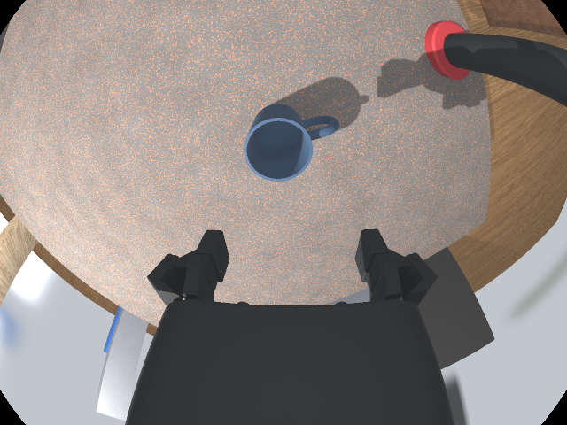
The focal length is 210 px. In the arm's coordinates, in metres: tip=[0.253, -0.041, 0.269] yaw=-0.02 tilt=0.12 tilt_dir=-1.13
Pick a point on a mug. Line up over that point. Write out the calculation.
Mug: at (283, 142)
Going straight down, the gripper lands at: (283, 140)
Error right in the picture ~ -0.001 m
Error up in the picture ~ -0.002 m
Picture right, in the arm's axes = (cos(yaw), sin(yaw)) = (cos(-0.02), sin(-0.02)) = (1.000, -0.020)
Picture up, in the arm's axes = (-sin(yaw), cos(yaw)) = (0.020, 1.000)
Move = error right * picture right + error up * picture up = -0.001 * (1.000, -0.020) + (-0.002) * (0.020, 1.000) = (-0.001, -0.002) m
New position = tip + move = (0.253, -0.041) + (-0.001, -0.002) = (0.252, -0.043) m
Length of the move = sqrt((-0.001)**2 + (-0.002)**2) = 0.002 m
Lined up to begin with (within 0.02 m)? 0.002 < 0.02, so yes
